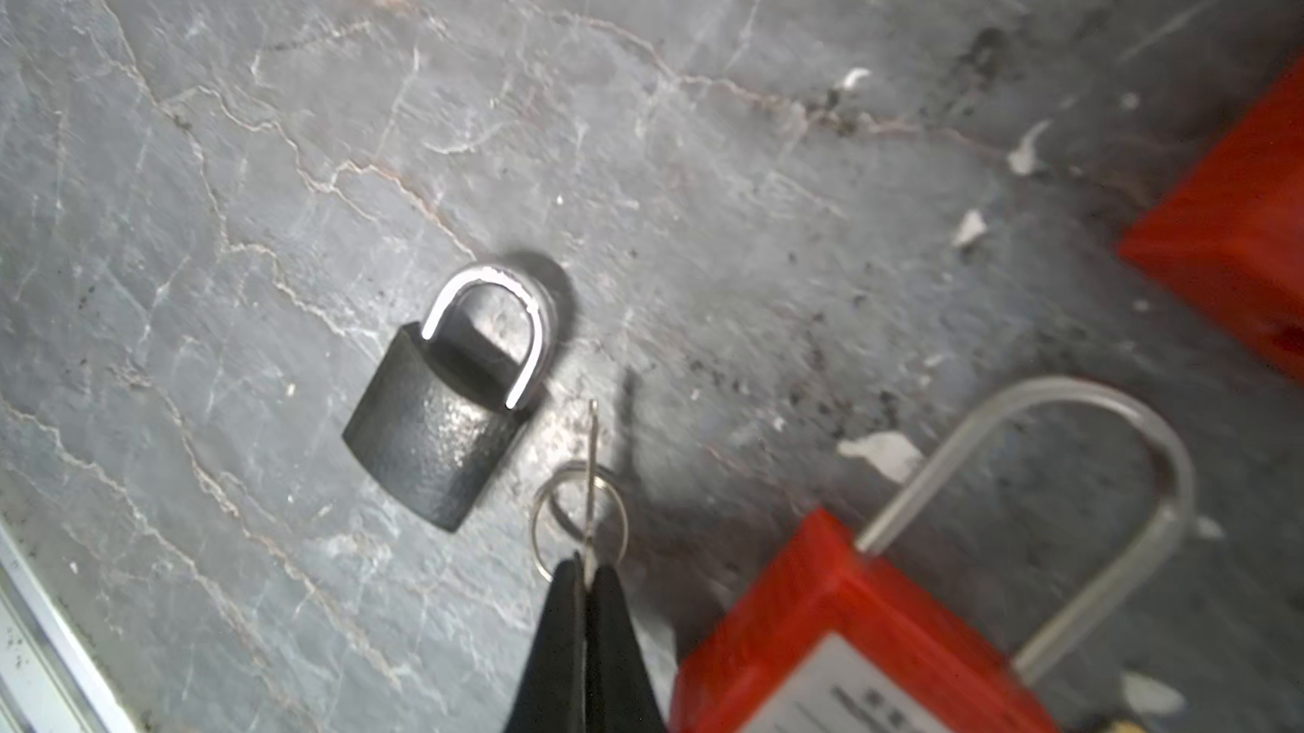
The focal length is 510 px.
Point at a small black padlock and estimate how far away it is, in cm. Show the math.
Pixel: (438, 420)
Edges: (391, 494), (523, 274)
Span in pixels = √((523 − 391)² + (494 − 274)²) = 257 px
Real span ≈ 5.0 cm
Depth = focal length × real span / span in pixels = 510 × 5.0 / 257 = 9.9 cm
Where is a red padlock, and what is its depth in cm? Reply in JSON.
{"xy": [836, 663], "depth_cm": 7.7}
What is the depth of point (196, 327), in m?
0.133
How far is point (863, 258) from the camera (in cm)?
8.9
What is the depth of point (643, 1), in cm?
9.6
